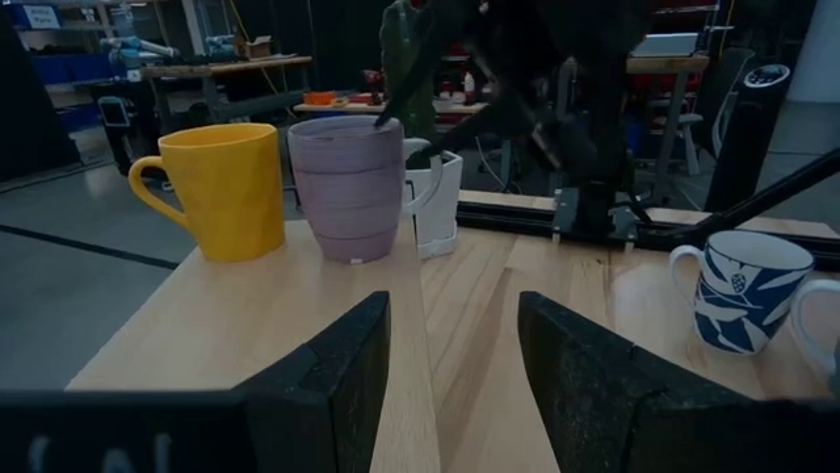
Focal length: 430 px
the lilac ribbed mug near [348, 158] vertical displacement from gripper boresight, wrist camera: Up by 0.9 cm
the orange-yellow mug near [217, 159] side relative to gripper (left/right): Left
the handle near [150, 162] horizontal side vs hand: Left
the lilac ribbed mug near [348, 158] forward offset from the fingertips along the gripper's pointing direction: 19.3 cm
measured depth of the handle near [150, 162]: 32.2 cm
